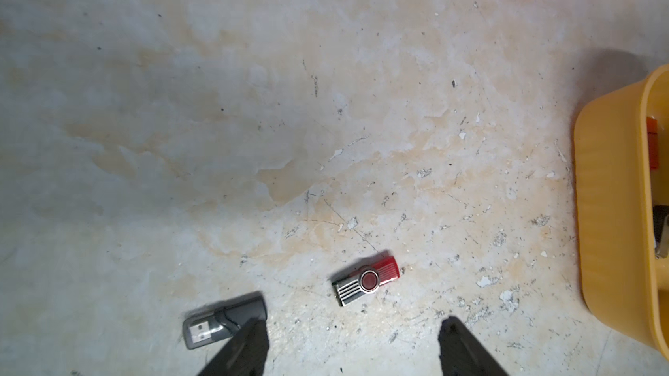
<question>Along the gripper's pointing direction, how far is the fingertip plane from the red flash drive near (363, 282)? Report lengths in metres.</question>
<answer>~0.090m.</answer>
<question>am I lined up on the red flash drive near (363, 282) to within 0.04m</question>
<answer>Nope.</answer>
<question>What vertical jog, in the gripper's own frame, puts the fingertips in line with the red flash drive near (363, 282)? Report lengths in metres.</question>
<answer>Down: 0.075m.</answer>
